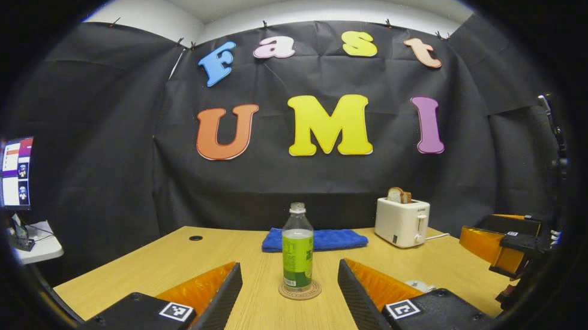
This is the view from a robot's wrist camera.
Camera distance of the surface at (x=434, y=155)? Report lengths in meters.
0.702
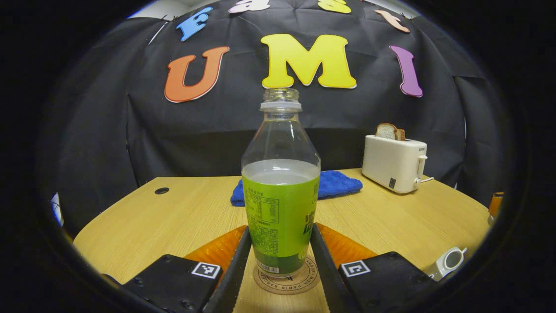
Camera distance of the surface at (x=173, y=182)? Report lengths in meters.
0.437
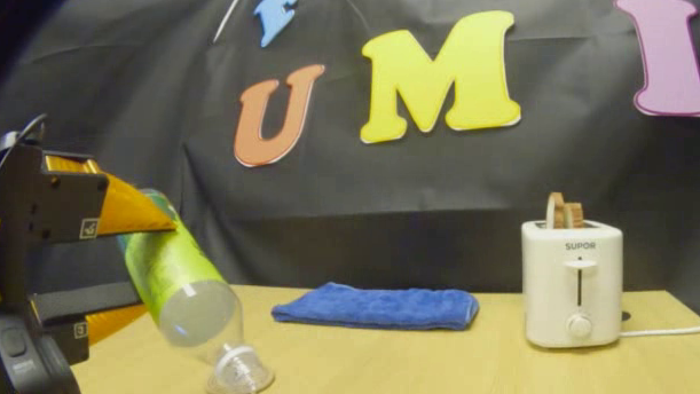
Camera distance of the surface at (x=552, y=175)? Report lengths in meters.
0.559
